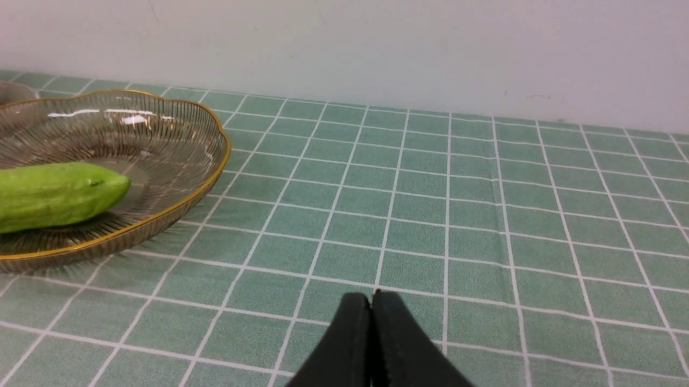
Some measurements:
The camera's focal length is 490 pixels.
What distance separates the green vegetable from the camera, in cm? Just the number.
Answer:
34.2
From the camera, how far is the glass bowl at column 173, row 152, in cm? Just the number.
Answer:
46.5
